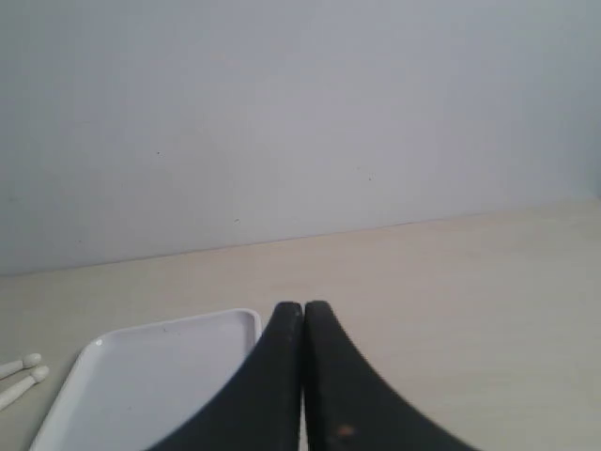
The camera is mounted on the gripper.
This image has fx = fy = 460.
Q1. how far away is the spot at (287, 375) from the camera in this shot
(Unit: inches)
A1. 3.2

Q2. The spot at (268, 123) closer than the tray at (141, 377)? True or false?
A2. False

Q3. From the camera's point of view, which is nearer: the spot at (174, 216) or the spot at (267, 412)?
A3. spot at (267, 412)

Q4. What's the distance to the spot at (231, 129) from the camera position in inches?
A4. 25.0

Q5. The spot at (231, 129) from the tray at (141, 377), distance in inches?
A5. 13.1

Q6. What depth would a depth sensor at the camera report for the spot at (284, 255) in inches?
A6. 25.8

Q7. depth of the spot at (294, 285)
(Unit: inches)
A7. 22.7

